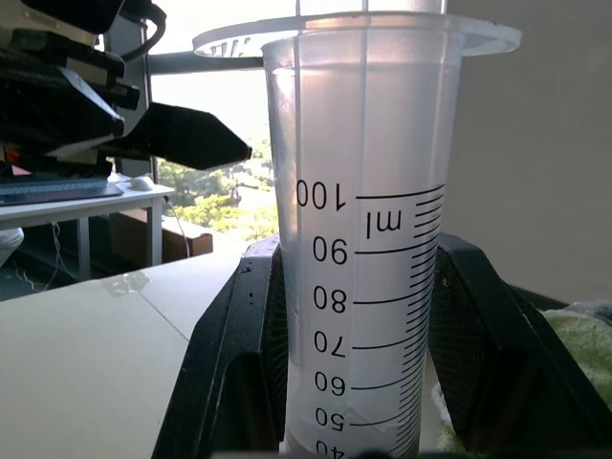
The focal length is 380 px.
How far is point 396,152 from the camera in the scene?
61 millimetres

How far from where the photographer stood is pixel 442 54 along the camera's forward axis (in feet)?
0.199

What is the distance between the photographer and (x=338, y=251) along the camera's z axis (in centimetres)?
6.6

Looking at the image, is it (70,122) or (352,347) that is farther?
(70,122)

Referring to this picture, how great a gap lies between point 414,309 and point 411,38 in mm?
47

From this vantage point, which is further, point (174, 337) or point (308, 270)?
point (174, 337)

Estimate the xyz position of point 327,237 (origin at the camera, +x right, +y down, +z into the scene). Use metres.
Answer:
(0.004, 0.001, 0.066)

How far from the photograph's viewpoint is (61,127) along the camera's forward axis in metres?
0.115

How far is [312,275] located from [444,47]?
4.4cm

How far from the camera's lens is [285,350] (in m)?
0.076

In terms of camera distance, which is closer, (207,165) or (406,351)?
(406,351)

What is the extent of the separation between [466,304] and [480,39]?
45 mm

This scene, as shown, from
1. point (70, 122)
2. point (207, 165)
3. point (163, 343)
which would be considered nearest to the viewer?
point (70, 122)

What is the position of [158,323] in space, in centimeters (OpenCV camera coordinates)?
(-17.4, 11.5, 45.7)

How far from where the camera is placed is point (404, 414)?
80mm

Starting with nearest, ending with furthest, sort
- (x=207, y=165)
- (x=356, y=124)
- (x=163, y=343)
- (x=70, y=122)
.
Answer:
1. (x=356, y=124)
2. (x=70, y=122)
3. (x=207, y=165)
4. (x=163, y=343)

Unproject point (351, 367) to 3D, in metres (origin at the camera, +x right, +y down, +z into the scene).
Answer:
(0.010, 0.027, 0.074)

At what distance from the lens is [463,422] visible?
66 mm

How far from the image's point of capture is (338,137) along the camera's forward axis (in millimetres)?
61

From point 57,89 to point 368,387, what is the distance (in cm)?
11.9

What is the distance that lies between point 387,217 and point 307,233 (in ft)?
0.047

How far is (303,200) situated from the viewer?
0.216ft

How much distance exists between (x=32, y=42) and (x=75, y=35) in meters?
0.022
